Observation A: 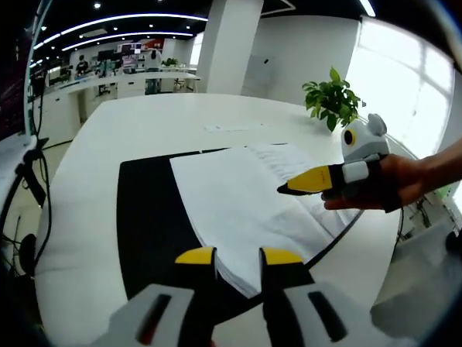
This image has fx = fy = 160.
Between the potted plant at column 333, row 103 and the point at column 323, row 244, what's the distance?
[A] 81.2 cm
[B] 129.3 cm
A
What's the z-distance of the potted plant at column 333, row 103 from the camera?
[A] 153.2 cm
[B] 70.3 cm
B
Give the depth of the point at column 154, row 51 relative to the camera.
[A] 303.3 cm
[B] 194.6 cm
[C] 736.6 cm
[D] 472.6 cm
A
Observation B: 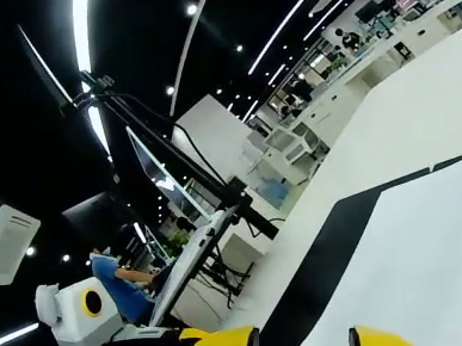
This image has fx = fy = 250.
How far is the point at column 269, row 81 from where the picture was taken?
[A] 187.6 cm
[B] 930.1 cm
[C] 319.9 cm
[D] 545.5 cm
D
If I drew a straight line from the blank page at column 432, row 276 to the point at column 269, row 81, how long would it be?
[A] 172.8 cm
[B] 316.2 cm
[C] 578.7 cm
C
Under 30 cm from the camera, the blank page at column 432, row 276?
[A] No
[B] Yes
B
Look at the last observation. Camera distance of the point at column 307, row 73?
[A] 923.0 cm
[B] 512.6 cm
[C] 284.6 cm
B
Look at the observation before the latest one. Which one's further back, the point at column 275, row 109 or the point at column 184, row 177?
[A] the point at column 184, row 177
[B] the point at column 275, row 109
B
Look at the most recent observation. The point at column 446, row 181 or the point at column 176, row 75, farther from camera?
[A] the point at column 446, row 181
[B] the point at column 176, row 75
B
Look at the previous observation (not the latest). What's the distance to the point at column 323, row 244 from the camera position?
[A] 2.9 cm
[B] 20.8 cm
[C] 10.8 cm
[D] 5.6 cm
B
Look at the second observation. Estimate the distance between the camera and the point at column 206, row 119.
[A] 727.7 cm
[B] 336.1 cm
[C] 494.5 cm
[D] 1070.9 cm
C
